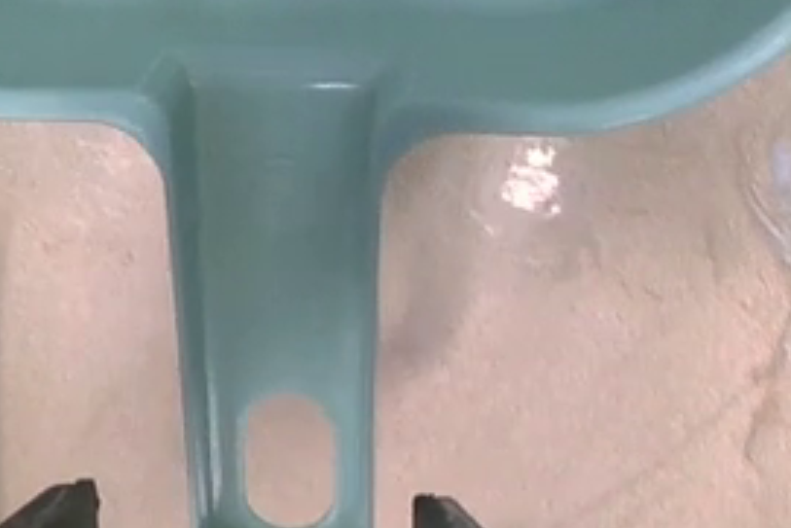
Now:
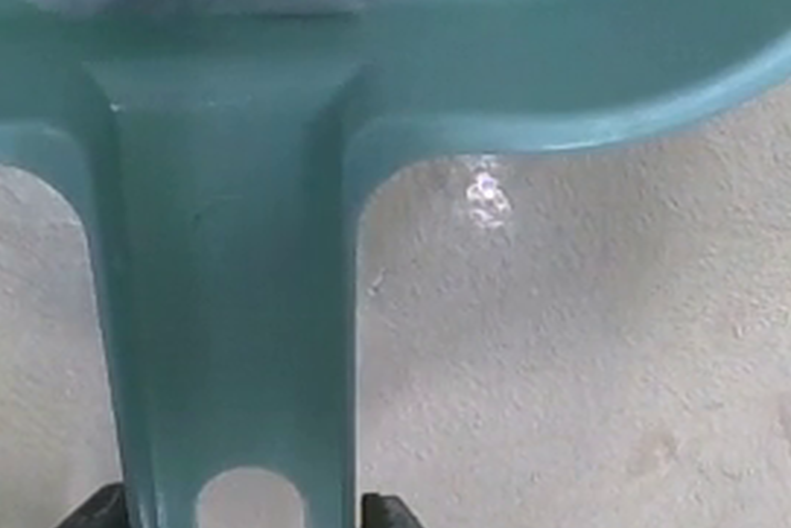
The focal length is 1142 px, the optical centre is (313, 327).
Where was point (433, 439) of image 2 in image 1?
hidden
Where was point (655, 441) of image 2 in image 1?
[579, 246]
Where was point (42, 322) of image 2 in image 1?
out of view
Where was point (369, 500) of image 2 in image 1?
on the gripper
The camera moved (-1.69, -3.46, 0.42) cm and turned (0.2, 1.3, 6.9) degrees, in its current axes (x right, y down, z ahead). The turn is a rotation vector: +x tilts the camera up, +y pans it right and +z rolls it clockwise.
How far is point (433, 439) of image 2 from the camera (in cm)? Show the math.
In image 1: hidden, so can't triangulate
Depth by eye ≈ 17.6 cm
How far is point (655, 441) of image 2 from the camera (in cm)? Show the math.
In image 1: (579, 246)
Lens distortion: small
Corrected for the turn = (579, 246) rotated by (-0.2, -1.3, -6.9) degrees = (540, 221)
Parallax in y = 221 - 441 = -220 px
Pixels from centre = 221 - 327 = -106 px
Depth = (focal length × move down - pixels from centre × move ahead) / parallax = (1142 × (-3.46) - (-106) × 0.42) / (-220) = (-3951.32 - (-44.52)) / (-220) = -3906.8 / (-220) = 17.8 cm
